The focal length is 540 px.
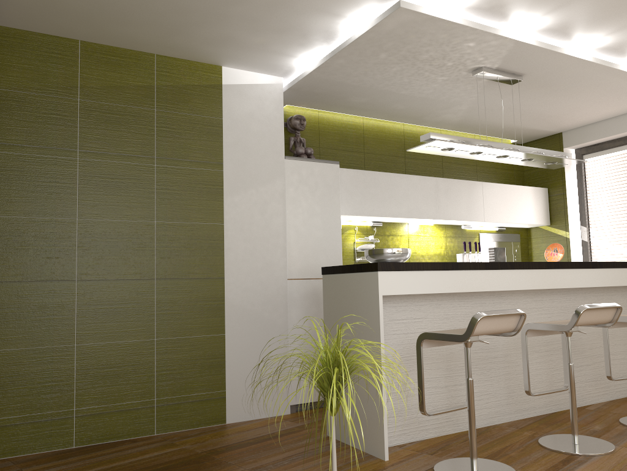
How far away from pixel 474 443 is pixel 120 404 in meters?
2.31

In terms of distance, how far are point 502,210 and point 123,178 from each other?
3.98 meters

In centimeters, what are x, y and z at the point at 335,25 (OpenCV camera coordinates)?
(15, -142, 367)

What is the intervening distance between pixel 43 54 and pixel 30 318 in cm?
176

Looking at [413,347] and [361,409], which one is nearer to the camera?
[361,409]

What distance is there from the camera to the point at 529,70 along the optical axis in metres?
4.32

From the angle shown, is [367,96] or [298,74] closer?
[298,74]

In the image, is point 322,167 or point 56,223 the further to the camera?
point 322,167

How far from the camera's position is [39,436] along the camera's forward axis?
344 cm

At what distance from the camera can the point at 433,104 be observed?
200 inches

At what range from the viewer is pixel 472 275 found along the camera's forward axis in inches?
141

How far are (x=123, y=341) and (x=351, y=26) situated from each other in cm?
266

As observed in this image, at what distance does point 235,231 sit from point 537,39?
2656 mm

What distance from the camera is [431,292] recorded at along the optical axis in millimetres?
3386

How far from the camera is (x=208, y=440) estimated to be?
142 inches

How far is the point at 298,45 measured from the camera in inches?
156

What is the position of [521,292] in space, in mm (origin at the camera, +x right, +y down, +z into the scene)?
(1562, 430, 4081)

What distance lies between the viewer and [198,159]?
4.13m

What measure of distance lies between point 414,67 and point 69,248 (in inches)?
112

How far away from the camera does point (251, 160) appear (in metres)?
4.35

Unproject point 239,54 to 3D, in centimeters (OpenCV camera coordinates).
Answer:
(-56, -136, 410)

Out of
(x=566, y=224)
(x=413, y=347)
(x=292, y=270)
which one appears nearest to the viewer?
(x=413, y=347)

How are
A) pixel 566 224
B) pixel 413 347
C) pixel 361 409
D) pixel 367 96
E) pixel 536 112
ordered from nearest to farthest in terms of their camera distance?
pixel 361 409 → pixel 413 347 → pixel 367 96 → pixel 536 112 → pixel 566 224
